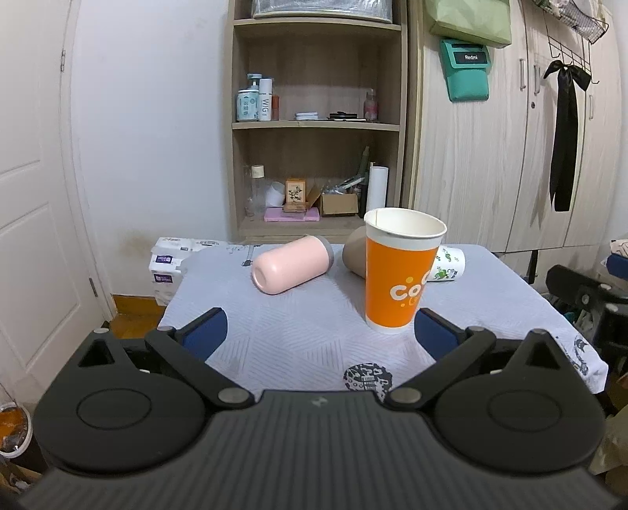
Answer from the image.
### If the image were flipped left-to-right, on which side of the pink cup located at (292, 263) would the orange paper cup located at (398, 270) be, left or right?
left

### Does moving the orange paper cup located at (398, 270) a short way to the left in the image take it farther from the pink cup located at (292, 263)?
no

